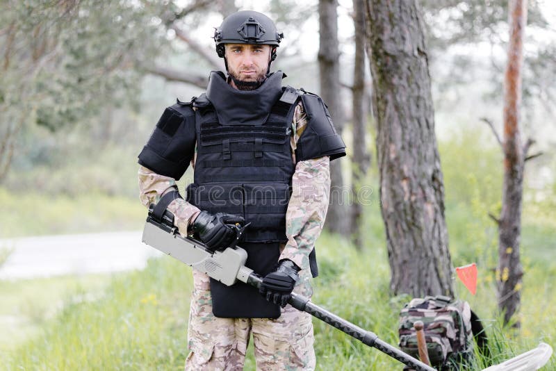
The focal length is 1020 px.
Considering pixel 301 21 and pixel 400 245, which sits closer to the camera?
pixel 400 245

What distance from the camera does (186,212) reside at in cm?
466

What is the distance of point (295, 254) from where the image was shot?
177 inches

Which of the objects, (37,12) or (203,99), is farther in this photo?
(37,12)

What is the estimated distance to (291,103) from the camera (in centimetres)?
468

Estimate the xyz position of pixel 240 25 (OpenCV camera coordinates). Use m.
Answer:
(-0.17, -0.73, 4.66)

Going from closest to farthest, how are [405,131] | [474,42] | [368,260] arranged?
[405,131], [368,260], [474,42]

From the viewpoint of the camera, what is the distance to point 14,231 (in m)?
24.7

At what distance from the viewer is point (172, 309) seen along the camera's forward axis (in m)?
9.20

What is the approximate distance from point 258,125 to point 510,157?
4.40 meters

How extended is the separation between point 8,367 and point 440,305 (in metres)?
3.25

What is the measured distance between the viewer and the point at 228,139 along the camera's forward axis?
4.68 m

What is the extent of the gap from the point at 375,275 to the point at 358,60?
488 cm

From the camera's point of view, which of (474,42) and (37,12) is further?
(474,42)

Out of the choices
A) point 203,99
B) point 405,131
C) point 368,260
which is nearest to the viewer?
point 203,99

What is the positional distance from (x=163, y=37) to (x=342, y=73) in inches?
819

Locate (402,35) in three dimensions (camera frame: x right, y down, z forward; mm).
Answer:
(829, -995, 6762)

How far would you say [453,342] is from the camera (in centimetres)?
522

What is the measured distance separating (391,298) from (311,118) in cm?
278

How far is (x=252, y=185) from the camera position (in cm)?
466

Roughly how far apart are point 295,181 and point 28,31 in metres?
4.35

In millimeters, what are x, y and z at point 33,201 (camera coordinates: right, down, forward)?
(-6951, 445, 28953)

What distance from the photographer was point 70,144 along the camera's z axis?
34125mm
